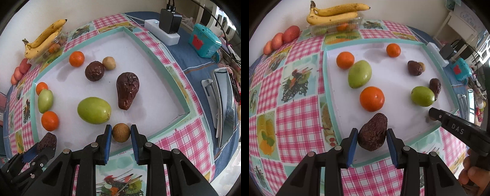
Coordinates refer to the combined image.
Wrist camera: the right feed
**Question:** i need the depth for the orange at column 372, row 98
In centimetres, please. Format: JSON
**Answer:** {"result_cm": 13.0}

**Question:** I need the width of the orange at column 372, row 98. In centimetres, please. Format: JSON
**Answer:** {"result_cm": 3.7}

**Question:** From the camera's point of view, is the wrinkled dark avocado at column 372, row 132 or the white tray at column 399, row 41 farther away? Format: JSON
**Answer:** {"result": "white tray"}

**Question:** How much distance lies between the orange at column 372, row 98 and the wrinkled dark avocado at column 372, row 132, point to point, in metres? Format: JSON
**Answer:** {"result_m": 0.046}

